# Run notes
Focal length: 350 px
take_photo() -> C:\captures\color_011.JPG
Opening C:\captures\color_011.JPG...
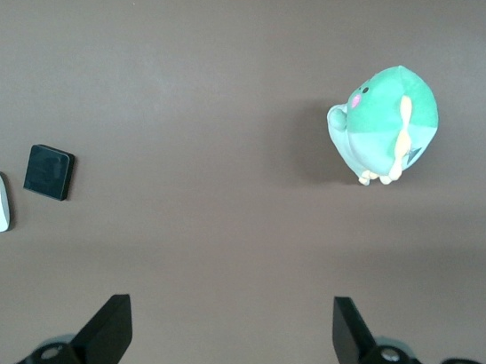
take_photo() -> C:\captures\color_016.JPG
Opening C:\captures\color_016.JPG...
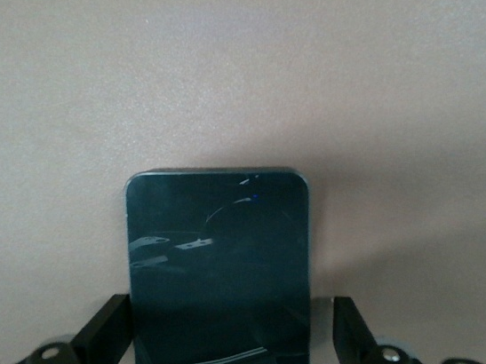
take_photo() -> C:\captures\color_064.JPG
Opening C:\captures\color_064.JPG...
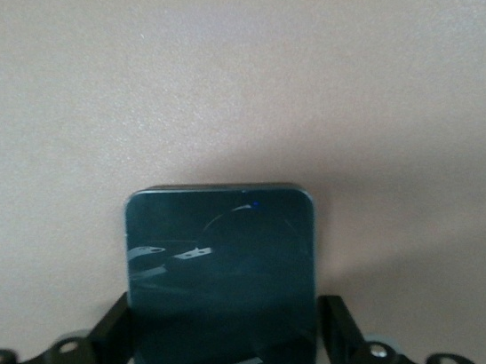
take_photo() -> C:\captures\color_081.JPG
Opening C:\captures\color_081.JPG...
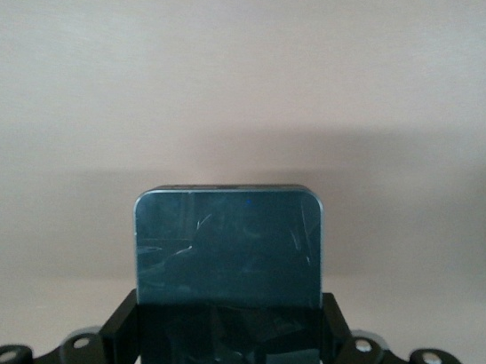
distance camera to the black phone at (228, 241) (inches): 5.4
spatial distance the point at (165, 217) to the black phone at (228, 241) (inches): 1.0
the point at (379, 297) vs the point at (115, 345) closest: point at (115, 345)
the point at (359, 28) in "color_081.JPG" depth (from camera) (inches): 9.5
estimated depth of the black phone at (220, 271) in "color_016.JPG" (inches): 5.5
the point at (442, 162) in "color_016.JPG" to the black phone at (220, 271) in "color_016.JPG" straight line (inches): 4.1
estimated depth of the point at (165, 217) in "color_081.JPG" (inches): 5.5
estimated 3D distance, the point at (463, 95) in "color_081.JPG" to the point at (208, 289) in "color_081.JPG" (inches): 9.4
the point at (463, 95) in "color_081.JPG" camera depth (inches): 9.9
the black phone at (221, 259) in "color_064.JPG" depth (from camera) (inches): 5.1
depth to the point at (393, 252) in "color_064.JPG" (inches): 5.6
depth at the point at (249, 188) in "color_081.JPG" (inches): 5.4
